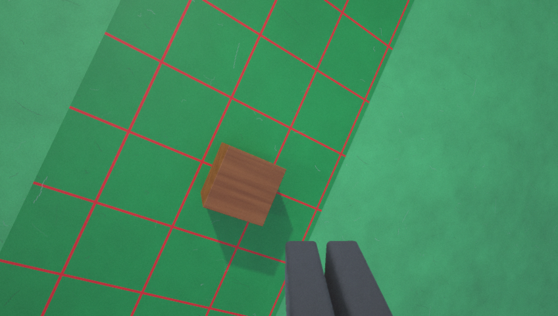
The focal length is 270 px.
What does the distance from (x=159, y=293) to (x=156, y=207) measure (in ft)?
0.230

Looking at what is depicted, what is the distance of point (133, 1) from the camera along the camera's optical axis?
0.620 feet

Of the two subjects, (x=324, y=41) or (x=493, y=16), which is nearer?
(x=324, y=41)

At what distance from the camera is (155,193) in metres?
0.207

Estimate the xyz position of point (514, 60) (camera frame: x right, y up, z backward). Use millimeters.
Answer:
(273, 113, -313)

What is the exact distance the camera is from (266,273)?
0.796ft

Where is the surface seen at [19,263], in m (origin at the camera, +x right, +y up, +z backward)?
(-0.177, -0.072, -0.184)

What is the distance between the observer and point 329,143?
0.816 feet

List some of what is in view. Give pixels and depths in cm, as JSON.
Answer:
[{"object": "cube", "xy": [241, 185], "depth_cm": 18.2}]

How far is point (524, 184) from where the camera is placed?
34.2cm

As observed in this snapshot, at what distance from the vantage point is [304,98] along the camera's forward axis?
23.6 centimetres

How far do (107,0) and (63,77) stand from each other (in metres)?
0.060

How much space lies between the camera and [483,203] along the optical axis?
0.322 metres

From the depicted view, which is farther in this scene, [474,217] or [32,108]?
[474,217]

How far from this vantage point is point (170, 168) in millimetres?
208

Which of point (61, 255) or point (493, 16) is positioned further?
point (493, 16)

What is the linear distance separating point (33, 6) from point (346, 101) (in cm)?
23.6

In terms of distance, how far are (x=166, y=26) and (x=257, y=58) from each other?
0.070 m
